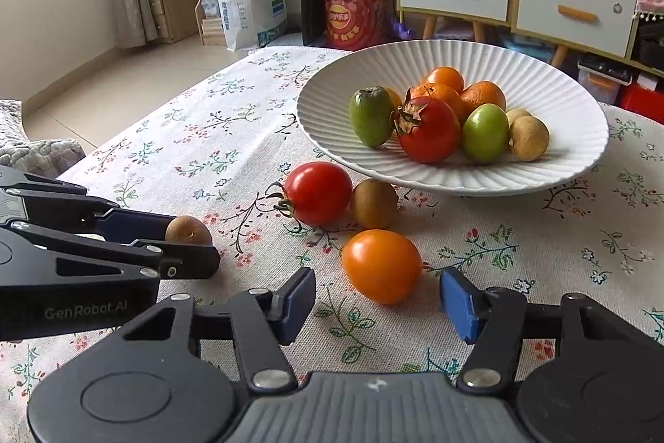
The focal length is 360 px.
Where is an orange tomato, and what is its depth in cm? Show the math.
Location: (380, 260)
Endpoints: (346, 244), (415, 284)
Size in pixels = √((415 − 346)² + (284 − 244)²) = 80 px
Real size ≈ 3.6 cm
Depth = focal length × real size / size in pixels = 360 × 3.6 / 80 = 16.2 cm
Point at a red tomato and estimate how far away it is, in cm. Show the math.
Location: (428, 124)
Endpoints: (429, 97), (429, 163)
Size in pixels = 163 − 97 = 66 px
Real size ≈ 3.7 cm
Depth = focal length × real size / size in pixels = 360 × 3.7 / 66 = 20.2 cm
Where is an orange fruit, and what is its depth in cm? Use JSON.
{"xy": [478, 94], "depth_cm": 23.4}
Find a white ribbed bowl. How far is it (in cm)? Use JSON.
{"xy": [577, 124], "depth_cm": 20.9}
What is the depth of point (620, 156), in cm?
24.0
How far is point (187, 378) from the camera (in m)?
0.05
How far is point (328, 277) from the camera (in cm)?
17.4
